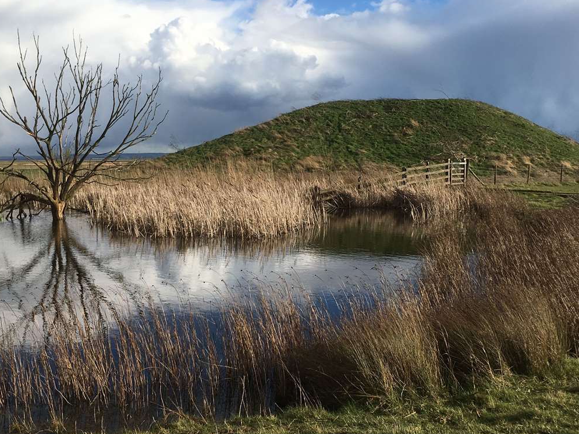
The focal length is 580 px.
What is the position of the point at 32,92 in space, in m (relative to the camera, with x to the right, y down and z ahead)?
(-8.65, -4.20, 19.38)

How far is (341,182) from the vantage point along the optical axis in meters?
26.1

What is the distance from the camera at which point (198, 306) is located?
9.76 meters

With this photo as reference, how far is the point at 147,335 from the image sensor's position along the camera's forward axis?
26.6 ft

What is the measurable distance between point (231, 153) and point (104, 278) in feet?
118

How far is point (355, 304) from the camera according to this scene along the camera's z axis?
849cm

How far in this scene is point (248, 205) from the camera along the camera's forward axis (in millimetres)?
18951

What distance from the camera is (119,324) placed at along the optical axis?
7.19m

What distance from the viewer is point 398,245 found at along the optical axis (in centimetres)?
1618

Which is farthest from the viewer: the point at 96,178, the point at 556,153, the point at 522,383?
the point at 556,153

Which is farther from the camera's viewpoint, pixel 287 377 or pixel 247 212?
pixel 247 212

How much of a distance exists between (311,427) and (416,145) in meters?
43.7

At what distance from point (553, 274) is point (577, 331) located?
1476mm

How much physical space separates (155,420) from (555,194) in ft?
79.1

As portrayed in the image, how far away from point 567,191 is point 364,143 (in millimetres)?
22564

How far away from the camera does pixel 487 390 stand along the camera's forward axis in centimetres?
588

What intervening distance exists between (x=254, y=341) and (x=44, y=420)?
245cm

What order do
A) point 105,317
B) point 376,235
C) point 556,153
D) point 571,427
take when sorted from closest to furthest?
1. point 571,427
2. point 105,317
3. point 376,235
4. point 556,153

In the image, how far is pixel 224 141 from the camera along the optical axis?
2079 inches

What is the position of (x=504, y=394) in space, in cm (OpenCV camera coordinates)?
(214, 177, 579)

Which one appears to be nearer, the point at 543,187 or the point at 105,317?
the point at 105,317

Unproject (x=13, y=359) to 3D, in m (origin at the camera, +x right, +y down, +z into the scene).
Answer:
(-3.03, 1.57, 6.38)

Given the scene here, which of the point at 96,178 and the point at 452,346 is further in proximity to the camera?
the point at 96,178
